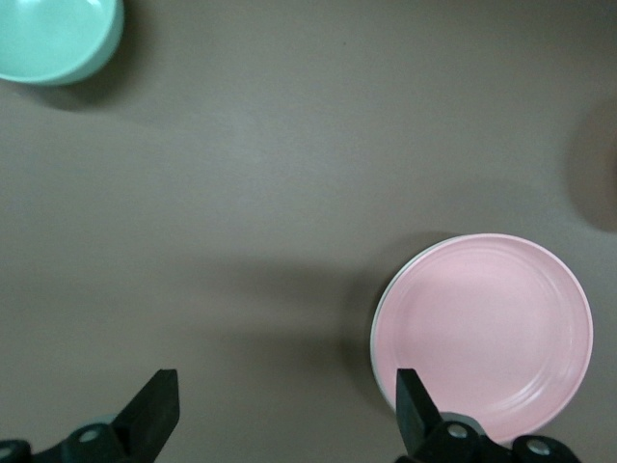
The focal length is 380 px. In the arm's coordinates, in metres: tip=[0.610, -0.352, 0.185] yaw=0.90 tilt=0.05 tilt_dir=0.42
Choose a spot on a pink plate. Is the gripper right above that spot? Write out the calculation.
Pink plate: pixel (485, 313)
Spot straight below the gripper: (291, 279)
Offset right in the picture ≈ 0.184 m
Offset up in the picture ≈ -0.035 m
Picture right, in the arm's axes = (cos(yaw), sin(yaw)) = (cos(0.90), sin(0.90)) = (0.622, 0.783)
Picture up, in the arm's axes = (-sin(yaw), cos(yaw)) = (-0.783, 0.622)
Move = offset right × picture right + offset up × picture up = 0.184 × (0.622, 0.783) + (-0.035) × (-0.783, 0.622) = (0.142, 0.122) m
Goal = tip + move = (0.610, -0.352) + (0.142, 0.122) = (0.752, -0.230) m
Distance to move = √(0.142² + 0.122²) = 0.187 m
Lined up (within 0.02 m)? 0.187 ≥ 0.02, so no
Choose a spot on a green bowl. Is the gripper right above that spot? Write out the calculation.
Green bowl: pixel (56, 42)
Spot straight below the gripper: (291, 279)
Offset right in the picture ≈ -0.194 m
Offset up in the picture ≈ 0.210 m
Picture right, in the arm's axes = (cos(yaw), sin(yaw)) = (cos(0.90), sin(0.90)) = (0.622, 0.783)
Picture up, in the arm's axes = (-sin(yaw), cos(yaw)) = (-0.783, 0.622)
Move = offset right × picture right + offset up × picture up = -0.194 × (0.622, 0.783) + 0.210 × (-0.783, 0.622) = (-0.285, -0.021) m
Goal = tip + move = (0.610, -0.352) + (-0.285, -0.021) = (0.325, -0.373) m
Distance to move = √((-0.285)² + (-0.021)²) = 0.286 m
Lined up (within 0.02 m)? 0.286 ≥ 0.02, so no
